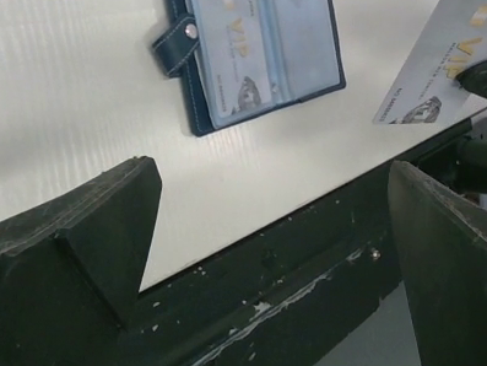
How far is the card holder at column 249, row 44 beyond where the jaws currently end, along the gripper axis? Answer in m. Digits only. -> 0.167
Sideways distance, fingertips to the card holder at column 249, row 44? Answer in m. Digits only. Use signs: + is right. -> -0.023
